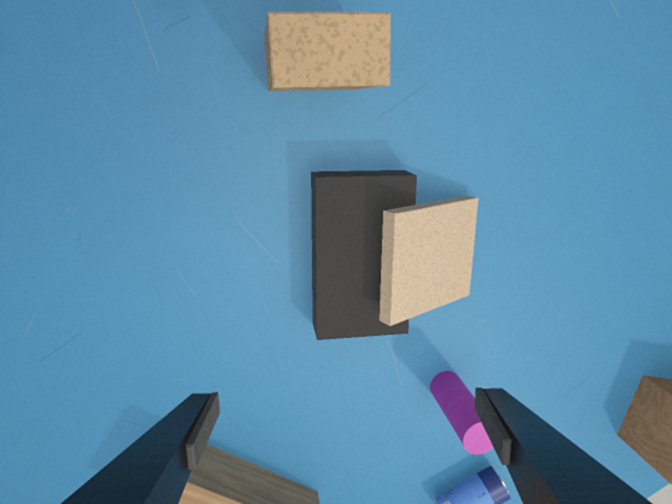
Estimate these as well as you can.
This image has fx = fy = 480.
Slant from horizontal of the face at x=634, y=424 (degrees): 90°
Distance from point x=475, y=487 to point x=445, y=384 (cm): 9.4 cm
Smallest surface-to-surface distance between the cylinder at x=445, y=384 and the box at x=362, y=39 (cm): 20.2 cm
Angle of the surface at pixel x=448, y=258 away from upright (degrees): 60°
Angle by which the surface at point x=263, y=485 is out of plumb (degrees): 0°
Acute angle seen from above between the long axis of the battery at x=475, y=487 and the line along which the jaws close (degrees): 27°
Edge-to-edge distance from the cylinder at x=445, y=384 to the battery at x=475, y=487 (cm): 6.8 cm
